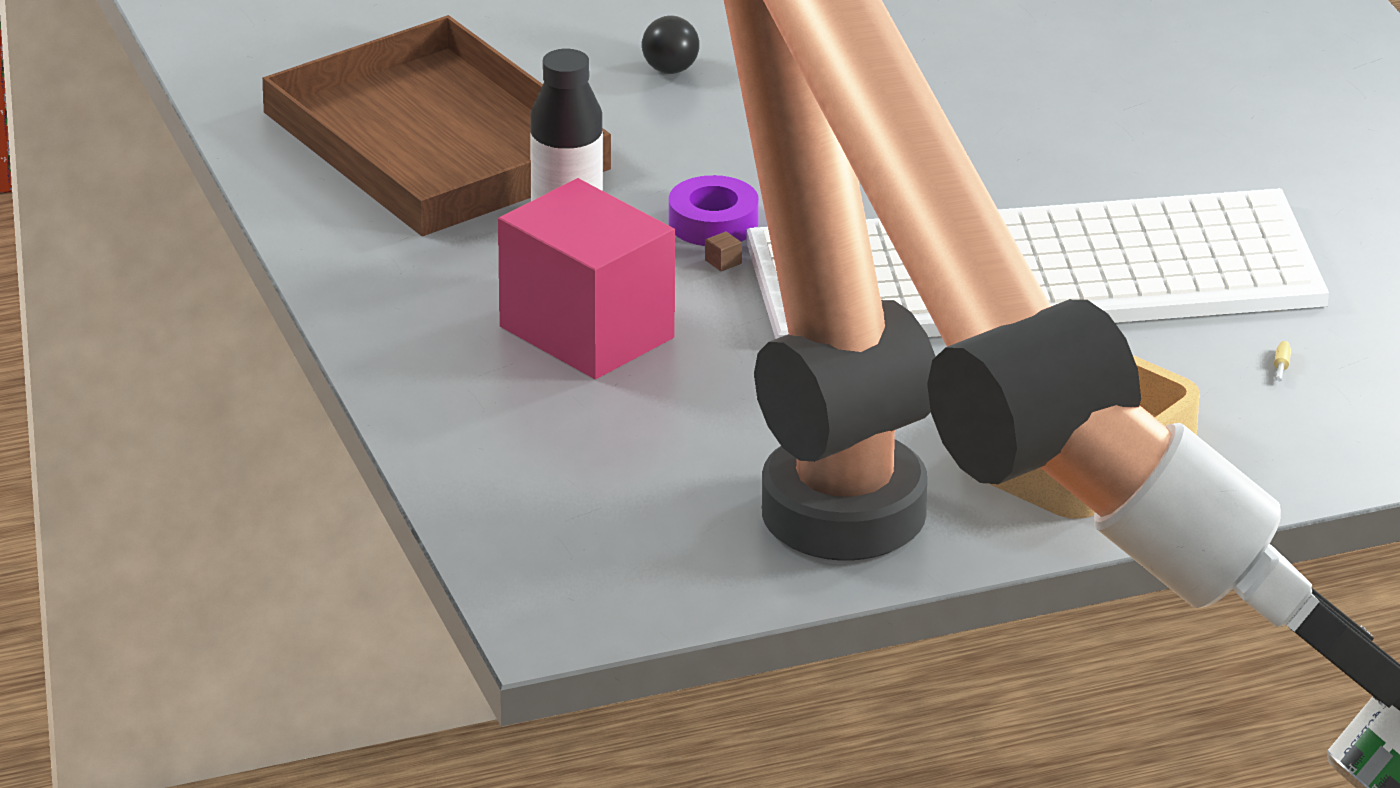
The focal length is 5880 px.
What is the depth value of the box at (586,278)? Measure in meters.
Its depth is about 3.67 metres.
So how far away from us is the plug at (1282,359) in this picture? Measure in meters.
3.72 metres.
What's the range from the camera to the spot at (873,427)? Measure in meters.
That's 3.50 metres.
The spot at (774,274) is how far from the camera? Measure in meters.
Estimated at 3.79 metres.
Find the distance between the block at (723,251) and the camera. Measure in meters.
Estimated at 3.81 metres.
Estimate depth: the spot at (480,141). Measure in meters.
3.95 metres or so.
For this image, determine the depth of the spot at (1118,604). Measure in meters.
It's about 5.12 metres away.
